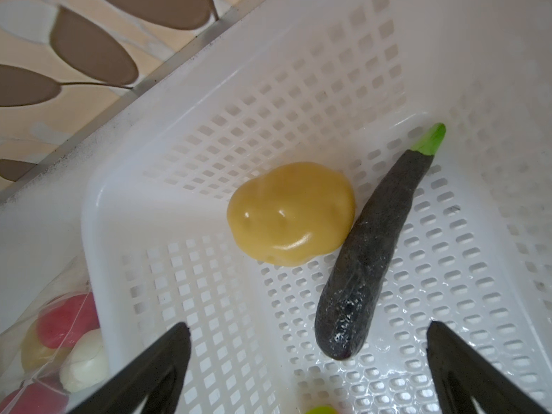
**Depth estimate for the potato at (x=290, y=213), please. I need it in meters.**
0.151 meters

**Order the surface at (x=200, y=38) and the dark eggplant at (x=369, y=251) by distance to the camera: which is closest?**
The dark eggplant at (x=369, y=251)

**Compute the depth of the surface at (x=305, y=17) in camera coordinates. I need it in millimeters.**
95 millimeters

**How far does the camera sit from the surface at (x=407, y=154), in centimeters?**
14.5 centimeters

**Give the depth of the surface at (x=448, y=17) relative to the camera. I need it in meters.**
0.092 meters

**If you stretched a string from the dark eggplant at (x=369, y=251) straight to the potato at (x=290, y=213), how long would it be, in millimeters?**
55 millimeters

